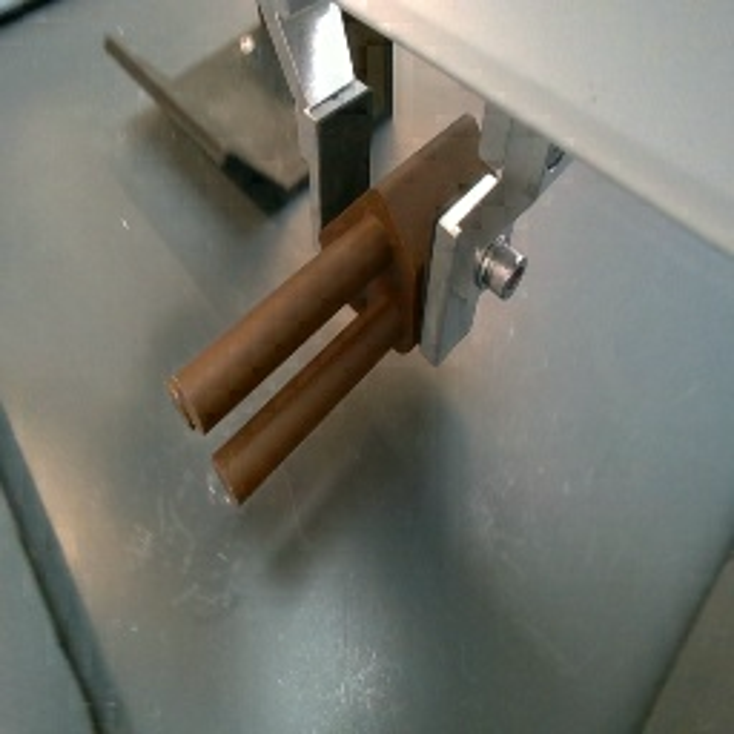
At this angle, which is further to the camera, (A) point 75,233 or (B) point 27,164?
(B) point 27,164

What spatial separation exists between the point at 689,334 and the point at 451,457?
106 mm

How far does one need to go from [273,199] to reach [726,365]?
205mm

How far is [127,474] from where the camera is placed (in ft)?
0.550

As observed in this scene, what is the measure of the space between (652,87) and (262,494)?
0.459 feet

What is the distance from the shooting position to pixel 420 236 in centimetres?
12.5

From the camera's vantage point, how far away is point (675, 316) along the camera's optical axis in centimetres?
18.2

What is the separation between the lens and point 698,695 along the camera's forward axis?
0.371ft

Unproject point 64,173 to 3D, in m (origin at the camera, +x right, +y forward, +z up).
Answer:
(-0.169, 0.255, 0.085)

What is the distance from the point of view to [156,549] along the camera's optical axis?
0.505 feet

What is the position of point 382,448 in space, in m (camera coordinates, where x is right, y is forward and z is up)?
(0.009, 0.165, -0.022)

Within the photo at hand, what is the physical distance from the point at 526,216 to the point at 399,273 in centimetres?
11.5

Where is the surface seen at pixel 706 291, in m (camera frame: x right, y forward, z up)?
(0.146, 0.186, 0.025)

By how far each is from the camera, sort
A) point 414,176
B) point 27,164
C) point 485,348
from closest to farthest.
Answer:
point 414,176 → point 485,348 → point 27,164

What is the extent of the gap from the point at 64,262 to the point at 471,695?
230mm

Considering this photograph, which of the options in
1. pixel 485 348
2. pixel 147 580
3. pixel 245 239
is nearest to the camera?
pixel 147 580

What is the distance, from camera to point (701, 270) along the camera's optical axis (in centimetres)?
19.1

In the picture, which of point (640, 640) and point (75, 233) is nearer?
point (640, 640)

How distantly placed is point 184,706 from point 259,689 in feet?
0.073

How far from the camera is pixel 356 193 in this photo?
15.6 cm

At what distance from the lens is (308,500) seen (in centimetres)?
15.8

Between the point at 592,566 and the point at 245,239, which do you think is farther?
the point at 245,239

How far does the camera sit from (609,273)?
194 millimetres
